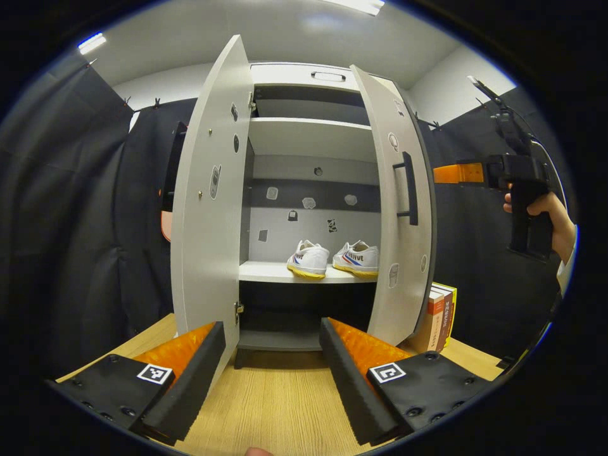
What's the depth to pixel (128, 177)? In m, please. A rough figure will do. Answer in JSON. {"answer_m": 0.71}
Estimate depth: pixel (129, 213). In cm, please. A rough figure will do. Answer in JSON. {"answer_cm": 72}
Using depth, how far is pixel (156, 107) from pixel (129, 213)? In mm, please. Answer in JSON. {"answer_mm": 769}
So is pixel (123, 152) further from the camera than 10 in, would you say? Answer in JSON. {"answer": true}
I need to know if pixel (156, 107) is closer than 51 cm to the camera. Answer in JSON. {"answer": false}
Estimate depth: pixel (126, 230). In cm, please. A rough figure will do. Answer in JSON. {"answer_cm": 71}
